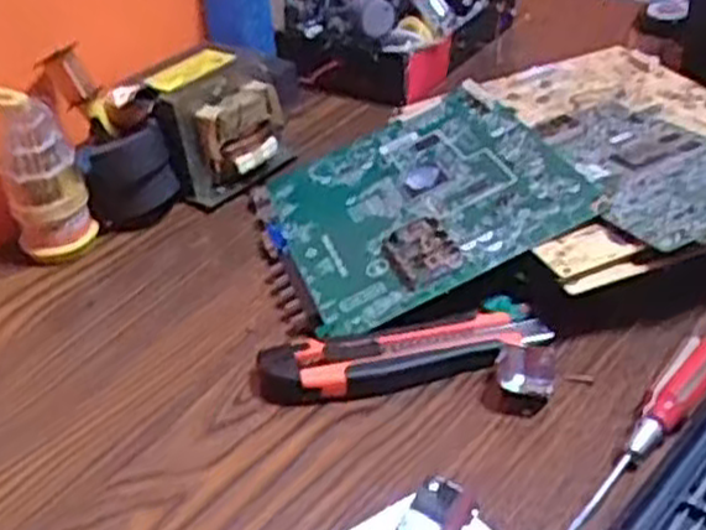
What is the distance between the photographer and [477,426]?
0.484 m

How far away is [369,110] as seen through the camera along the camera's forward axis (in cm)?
76.9

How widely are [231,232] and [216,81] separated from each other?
4.36 inches

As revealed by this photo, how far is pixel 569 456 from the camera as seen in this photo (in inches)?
18.40

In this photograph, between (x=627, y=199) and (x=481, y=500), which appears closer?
(x=481, y=500)

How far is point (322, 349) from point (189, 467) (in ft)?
0.310

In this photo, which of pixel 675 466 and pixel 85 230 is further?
pixel 85 230

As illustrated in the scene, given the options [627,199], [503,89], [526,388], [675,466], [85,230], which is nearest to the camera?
[675,466]

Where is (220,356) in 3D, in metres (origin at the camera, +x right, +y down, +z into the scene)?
(-0.077, 0.053, 0.539)

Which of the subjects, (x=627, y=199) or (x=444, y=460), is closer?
(x=444, y=460)

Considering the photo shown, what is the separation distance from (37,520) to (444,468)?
0.199m

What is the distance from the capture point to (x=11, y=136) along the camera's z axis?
1.894 ft

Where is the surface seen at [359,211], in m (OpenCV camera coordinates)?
(0.004, -0.036, 0.628)

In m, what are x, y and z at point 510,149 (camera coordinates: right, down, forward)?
(0.104, -0.076, 0.619)

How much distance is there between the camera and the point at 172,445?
484 mm

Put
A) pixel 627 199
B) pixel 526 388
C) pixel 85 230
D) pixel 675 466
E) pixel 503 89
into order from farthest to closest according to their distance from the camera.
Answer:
1. pixel 503 89
2. pixel 85 230
3. pixel 627 199
4. pixel 526 388
5. pixel 675 466

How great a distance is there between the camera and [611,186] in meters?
0.565

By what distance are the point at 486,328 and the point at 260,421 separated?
13.7cm

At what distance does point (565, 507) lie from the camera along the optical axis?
43.7 cm

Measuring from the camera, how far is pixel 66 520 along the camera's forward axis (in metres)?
0.443

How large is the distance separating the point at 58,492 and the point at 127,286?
0.170 meters

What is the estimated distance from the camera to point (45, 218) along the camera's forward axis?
1.976 ft

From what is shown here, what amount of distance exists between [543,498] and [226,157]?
13.41 inches
